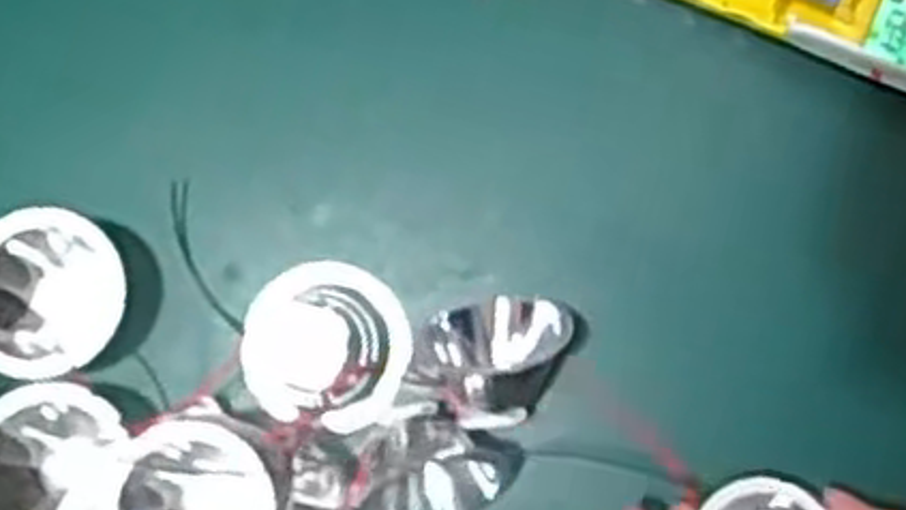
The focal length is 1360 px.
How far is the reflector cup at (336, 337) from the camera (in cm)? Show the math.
Edges: (238, 349), (412, 349)
True size ≈ 5.0 cm
Size in pixels = 412 - 238 = 174 px
Depth = focal length · true size / size in pixels = 1360 · 5.0 / 174 = 39.1 cm
